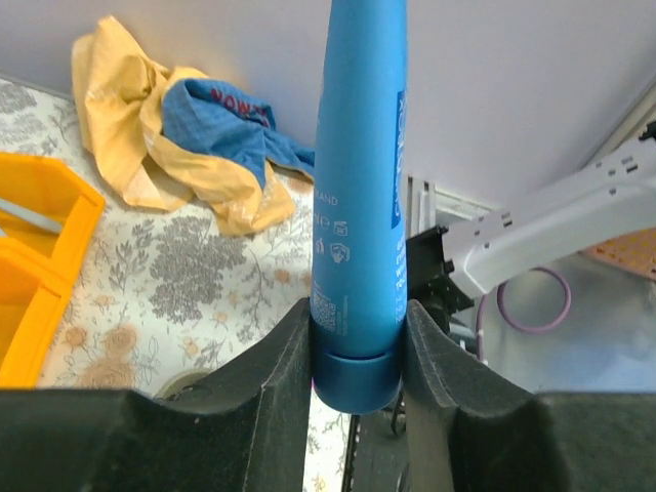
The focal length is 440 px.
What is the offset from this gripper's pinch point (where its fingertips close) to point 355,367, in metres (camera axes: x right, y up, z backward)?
(-0.004, -0.013, 0.030)

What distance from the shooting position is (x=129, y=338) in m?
0.45

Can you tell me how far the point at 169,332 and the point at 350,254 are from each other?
400 mm

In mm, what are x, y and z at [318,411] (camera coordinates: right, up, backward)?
(-9, -168, -448)

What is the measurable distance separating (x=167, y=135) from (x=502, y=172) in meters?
0.51

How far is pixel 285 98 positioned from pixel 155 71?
7.09 inches

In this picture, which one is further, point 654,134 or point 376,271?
point 654,134

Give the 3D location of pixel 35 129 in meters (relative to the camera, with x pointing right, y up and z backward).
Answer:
(-0.375, 0.150, -0.600)

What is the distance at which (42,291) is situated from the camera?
41.5 cm

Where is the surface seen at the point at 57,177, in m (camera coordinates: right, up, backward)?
(-0.278, 0.070, -0.480)

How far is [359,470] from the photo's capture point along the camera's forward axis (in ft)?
1.37

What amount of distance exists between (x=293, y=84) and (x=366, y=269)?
60.4cm

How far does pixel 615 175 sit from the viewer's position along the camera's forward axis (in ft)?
1.08

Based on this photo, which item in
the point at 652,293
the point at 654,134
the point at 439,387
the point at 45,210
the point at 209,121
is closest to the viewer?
the point at 439,387

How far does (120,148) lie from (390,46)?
1.787ft

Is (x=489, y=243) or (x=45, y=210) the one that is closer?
(x=489, y=243)

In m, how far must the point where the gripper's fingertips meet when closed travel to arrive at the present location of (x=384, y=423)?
0.35

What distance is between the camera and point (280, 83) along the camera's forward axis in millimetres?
663

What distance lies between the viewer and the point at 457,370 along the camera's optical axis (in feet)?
0.27

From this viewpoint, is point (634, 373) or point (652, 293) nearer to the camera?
point (634, 373)

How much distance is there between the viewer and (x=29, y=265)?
1.330 feet

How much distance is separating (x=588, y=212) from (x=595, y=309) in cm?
40.0

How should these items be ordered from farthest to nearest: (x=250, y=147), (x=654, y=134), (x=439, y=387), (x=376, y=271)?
1. (x=250, y=147)
2. (x=654, y=134)
3. (x=376, y=271)
4. (x=439, y=387)

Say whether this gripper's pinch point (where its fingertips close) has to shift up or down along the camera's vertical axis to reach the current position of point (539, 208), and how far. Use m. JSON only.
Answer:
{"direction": "up", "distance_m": 0.053}

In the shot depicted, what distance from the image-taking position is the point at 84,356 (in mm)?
430

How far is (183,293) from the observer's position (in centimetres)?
49.8

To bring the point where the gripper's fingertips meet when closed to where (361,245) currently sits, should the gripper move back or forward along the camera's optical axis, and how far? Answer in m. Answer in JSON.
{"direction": "back", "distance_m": 0.038}
